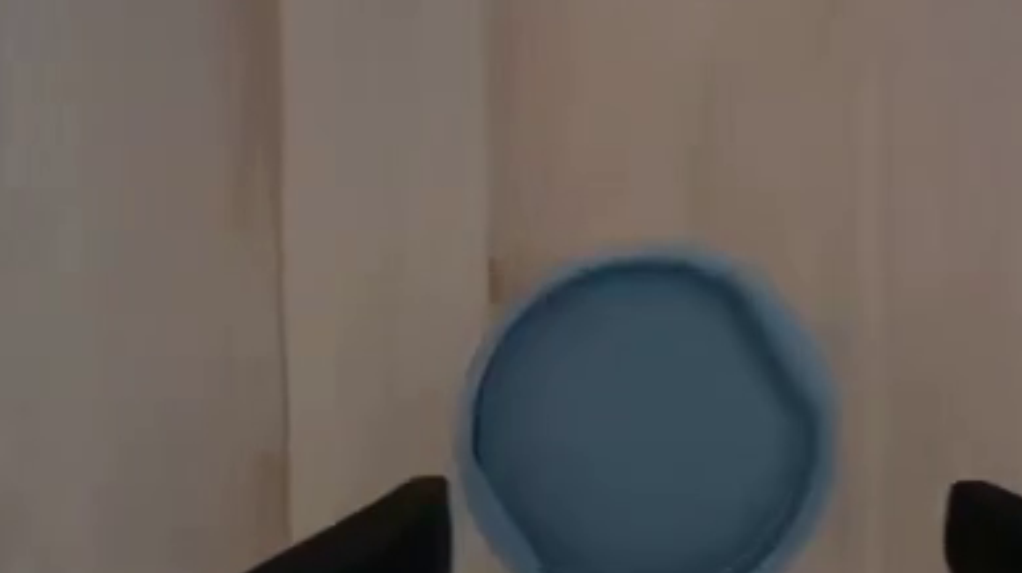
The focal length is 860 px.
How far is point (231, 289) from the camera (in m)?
0.199
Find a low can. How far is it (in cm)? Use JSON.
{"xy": [645, 431], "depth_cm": 15.9}
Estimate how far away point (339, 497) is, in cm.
20.3
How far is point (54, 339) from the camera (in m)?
0.196
